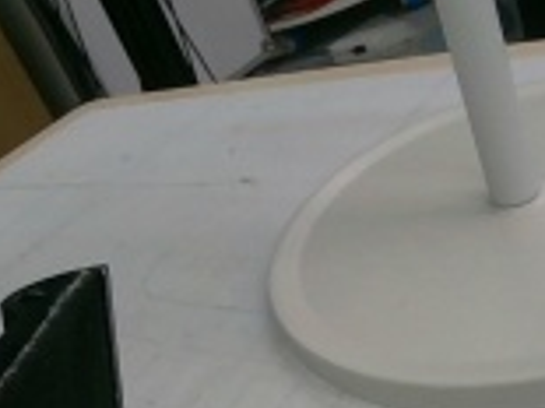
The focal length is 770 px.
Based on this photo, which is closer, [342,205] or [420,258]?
[420,258]

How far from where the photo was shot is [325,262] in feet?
0.996

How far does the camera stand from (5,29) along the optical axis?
2.206 metres

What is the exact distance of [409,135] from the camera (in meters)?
0.379

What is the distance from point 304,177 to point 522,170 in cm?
15.4

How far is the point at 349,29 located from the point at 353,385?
2.905 metres

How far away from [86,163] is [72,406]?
20.62 inches

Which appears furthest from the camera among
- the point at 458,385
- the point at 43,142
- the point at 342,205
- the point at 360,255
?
the point at 43,142

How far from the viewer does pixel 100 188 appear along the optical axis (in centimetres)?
53.5

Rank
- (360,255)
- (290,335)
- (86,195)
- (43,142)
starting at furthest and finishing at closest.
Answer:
(43,142), (86,195), (360,255), (290,335)

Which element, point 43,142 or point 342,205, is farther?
point 43,142

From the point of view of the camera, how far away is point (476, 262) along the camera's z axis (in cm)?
26.4

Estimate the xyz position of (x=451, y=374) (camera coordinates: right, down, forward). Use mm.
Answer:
(54, 51, 221)

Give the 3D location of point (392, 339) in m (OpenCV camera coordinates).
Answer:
(0.039, 0.044, 0.245)

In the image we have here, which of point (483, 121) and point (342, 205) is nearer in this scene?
point (483, 121)

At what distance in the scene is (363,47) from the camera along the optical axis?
2.791 meters

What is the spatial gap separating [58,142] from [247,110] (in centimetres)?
21.3

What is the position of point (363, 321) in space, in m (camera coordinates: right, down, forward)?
(0.032, 0.041, 0.260)

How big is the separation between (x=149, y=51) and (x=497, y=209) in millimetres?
1367

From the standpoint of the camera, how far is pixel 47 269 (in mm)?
448

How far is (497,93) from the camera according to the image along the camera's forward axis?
269 mm

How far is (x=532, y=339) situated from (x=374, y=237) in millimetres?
97

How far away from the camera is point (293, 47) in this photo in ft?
9.993
